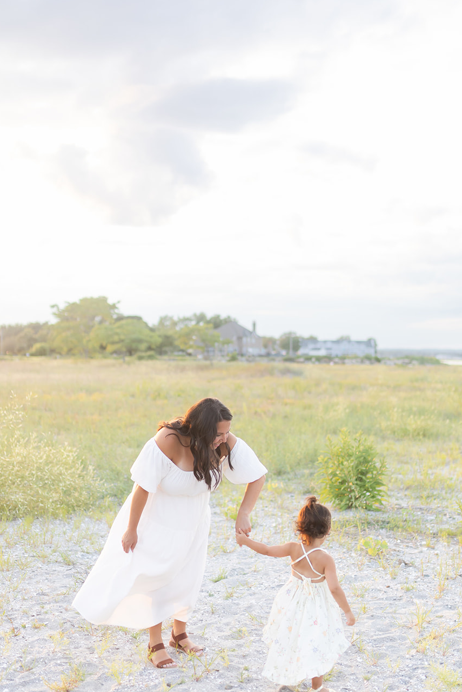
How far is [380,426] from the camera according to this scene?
1220cm

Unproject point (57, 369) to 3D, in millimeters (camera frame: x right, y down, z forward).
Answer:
(-9554, 1313, 31189)

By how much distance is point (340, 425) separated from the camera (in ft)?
39.7

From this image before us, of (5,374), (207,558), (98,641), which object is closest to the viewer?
(98,641)

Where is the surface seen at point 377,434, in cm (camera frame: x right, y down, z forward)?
(306, 185, 1173)

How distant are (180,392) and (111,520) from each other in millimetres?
12497

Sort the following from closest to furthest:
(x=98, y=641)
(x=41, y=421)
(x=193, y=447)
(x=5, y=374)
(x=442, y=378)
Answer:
(x=193, y=447), (x=98, y=641), (x=41, y=421), (x=5, y=374), (x=442, y=378)

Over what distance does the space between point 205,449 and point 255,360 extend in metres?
54.1

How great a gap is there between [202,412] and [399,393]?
1770cm

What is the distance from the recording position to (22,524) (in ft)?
20.0

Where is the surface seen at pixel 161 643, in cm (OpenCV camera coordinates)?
(-42, 181, 344)

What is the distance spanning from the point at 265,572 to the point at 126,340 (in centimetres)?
5401

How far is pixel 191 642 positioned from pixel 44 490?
12.1ft

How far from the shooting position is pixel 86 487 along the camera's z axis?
7282 millimetres

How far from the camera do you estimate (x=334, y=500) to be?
683cm

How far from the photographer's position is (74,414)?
13.4 metres

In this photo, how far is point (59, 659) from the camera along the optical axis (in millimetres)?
3490

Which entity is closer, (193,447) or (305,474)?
(193,447)

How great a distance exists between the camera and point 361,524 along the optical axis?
20.5ft

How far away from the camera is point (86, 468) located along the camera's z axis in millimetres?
8187

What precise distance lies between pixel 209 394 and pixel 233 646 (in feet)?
48.2

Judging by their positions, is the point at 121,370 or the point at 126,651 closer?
the point at 126,651

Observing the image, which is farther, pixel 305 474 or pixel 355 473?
pixel 305 474
